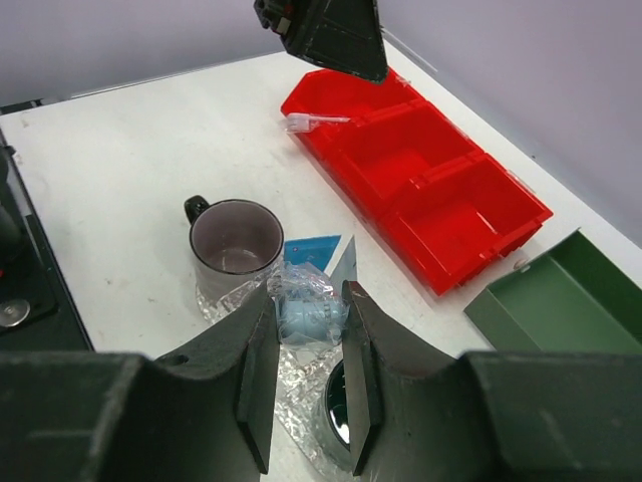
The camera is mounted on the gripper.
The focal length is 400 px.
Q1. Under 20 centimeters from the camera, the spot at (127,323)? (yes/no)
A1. No.

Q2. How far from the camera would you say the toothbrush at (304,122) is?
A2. Around 54.6 centimeters.

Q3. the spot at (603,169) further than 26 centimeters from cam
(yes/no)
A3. Yes.

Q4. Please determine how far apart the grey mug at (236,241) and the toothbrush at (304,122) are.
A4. It comes to 20.6 centimeters.

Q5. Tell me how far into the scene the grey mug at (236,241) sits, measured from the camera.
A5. I'd estimate 44.6 centimeters.

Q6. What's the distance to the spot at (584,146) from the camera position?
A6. It's 64.1 centimeters away.

